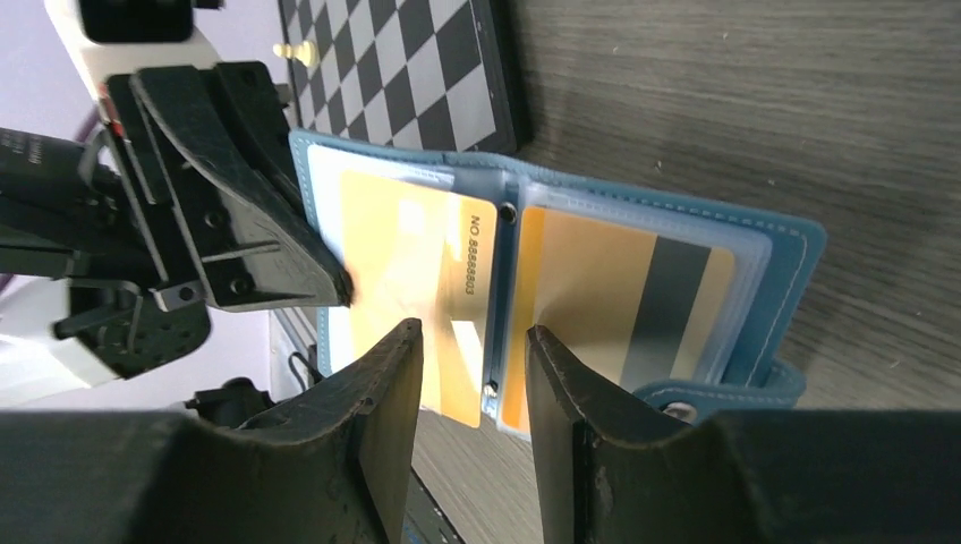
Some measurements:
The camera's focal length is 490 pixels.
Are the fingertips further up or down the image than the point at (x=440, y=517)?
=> Up
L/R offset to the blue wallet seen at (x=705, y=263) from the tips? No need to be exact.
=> Right: 6 centimetres
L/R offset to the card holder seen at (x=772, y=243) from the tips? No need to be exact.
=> Right: 7 centimetres
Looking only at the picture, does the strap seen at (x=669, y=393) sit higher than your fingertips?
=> No
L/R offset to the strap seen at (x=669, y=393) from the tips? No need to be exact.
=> Right: 5 centimetres
